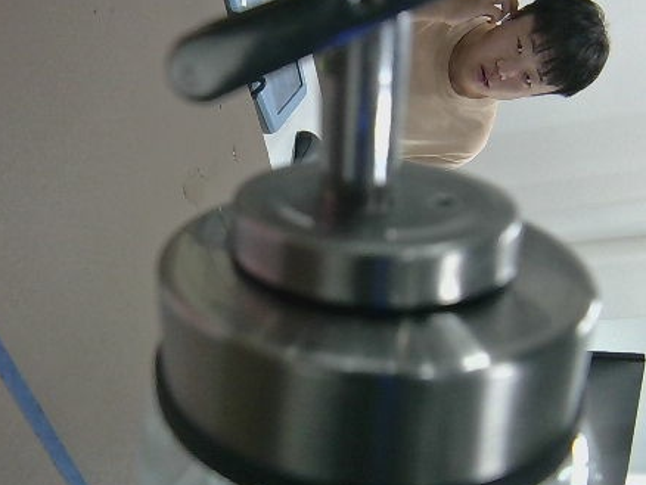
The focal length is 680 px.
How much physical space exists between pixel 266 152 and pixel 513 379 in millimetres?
461

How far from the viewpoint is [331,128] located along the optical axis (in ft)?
0.747

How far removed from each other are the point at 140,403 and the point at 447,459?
226 mm

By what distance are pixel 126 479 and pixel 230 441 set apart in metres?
0.180

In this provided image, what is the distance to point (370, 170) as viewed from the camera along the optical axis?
23.5cm

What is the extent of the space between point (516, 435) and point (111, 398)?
217 millimetres

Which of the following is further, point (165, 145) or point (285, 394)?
point (165, 145)

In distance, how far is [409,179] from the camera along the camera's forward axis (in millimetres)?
287

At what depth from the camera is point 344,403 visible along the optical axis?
0.656ft

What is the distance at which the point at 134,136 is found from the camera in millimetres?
415

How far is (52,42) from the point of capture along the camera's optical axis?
0.344m

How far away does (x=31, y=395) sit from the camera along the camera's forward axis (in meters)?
0.297

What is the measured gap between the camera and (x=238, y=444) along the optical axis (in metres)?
0.213

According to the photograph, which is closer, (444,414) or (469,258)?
(444,414)

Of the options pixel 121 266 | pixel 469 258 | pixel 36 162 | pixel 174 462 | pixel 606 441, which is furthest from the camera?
pixel 606 441

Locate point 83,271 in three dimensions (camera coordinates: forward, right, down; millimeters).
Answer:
(346, -124, 15)

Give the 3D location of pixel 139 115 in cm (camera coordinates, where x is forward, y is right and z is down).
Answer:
(42.3, -11.5, -7.9)

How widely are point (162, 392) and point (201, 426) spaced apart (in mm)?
28

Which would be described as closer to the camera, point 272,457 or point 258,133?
point 272,457

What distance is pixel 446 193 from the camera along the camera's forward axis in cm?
27.9

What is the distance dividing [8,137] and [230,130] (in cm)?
28.1

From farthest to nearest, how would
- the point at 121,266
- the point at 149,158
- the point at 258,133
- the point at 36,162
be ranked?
1. the point at 258,133
2. the point at 149,158
3. the point at 121,266
4. the point at 36,162

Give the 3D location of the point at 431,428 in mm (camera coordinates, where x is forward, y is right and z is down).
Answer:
(207, 33, 56)
